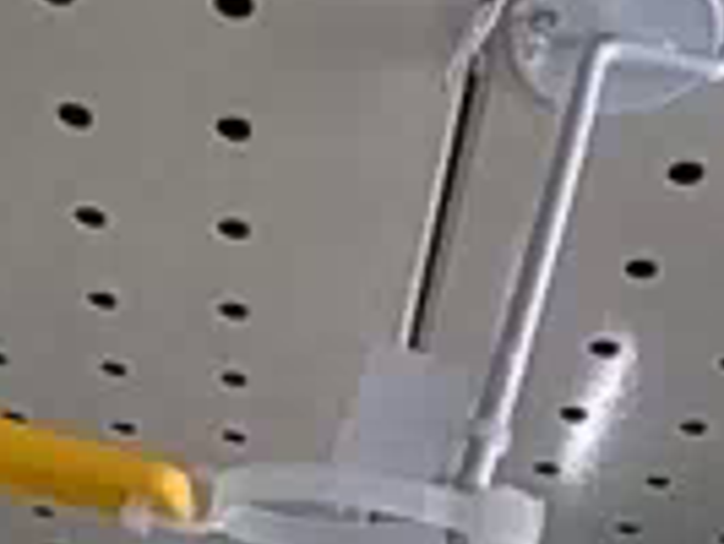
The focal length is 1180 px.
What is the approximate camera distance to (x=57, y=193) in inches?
9.06

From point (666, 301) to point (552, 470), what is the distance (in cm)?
7.9

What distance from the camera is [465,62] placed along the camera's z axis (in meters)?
0.194

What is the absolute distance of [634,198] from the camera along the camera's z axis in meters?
0.222

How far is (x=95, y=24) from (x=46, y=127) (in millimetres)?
29

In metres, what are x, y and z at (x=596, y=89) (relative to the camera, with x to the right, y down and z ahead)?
(0.035, -0.028, 0.181)

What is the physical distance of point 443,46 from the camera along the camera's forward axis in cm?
19.5

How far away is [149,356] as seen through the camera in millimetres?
276

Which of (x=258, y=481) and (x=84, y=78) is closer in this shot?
(x=258, y=481)

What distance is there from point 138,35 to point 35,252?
2.72 inches

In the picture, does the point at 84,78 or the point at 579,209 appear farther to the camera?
the point at 579,209

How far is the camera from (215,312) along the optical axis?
26.0 centimetres

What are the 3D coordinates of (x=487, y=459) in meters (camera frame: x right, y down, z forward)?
(0.015, 0.023, 0.146)

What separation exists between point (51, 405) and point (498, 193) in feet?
0.449

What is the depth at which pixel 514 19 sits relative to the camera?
0.187 m

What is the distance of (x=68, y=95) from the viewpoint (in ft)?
0.682

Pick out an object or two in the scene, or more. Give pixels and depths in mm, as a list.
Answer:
- hook (557,209): 172 mm

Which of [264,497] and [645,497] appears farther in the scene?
[645,497]
